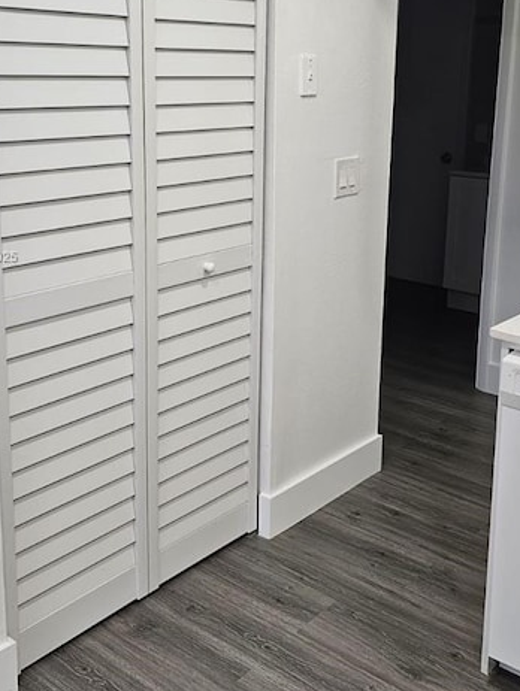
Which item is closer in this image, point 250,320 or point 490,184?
point 250,320

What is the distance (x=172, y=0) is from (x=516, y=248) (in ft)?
7.00

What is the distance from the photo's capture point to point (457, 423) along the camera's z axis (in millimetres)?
3712

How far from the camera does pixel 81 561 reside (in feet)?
7.65

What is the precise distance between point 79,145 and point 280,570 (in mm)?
1406

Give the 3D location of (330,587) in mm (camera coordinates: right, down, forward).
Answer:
(208, 696, 2622)

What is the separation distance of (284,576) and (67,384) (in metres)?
0.95

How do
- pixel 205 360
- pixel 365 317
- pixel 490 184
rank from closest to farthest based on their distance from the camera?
pixel 205 360 → pixel 365 317 → pixel 490 184

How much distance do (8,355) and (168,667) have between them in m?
0.89

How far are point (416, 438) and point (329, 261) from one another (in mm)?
1065

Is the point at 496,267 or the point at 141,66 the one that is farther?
the point at 496,267

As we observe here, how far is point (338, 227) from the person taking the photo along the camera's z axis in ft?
9.28

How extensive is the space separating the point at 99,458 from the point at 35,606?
0.38 m

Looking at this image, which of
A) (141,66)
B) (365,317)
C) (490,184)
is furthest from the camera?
(490,184)

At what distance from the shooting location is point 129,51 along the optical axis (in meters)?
2.06

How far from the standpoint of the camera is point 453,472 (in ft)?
10.8

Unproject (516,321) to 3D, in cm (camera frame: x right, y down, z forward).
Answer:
(61, -6, 208)

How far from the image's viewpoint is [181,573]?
8.75ft

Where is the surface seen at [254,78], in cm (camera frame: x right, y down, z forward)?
(-2, -76, 243)

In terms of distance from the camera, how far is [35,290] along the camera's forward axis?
2.02 meters

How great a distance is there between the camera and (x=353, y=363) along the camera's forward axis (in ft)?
10.0

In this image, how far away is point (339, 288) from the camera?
9.53 feet

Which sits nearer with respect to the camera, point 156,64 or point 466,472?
point 156,64
